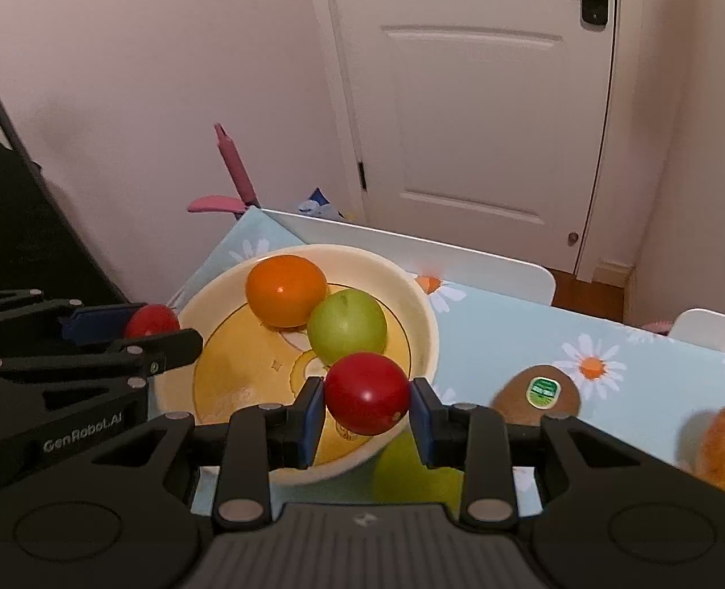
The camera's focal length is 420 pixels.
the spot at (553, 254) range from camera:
1.299 m
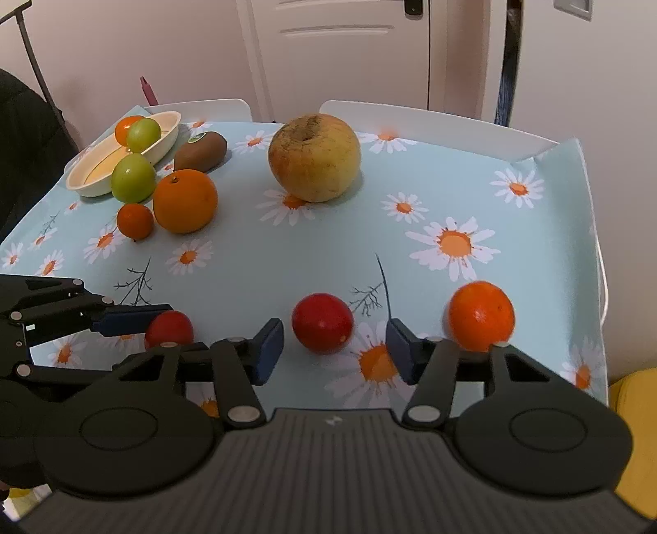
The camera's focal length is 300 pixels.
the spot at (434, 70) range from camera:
0.931 m
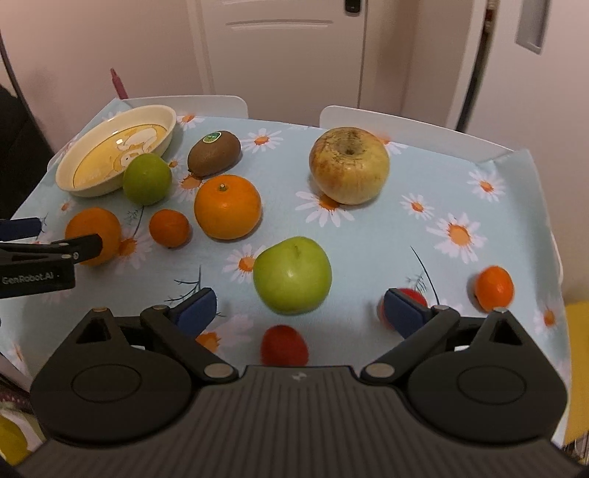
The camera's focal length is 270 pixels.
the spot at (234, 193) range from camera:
0.214 m
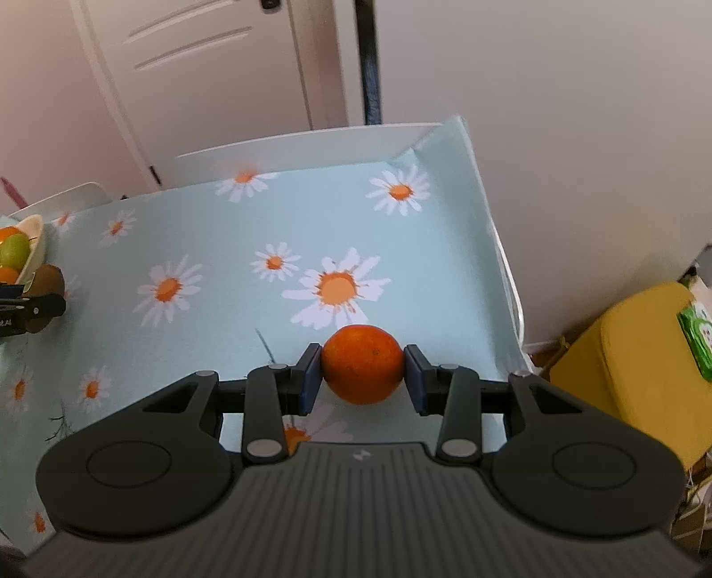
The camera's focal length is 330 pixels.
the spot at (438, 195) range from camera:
0.240 m
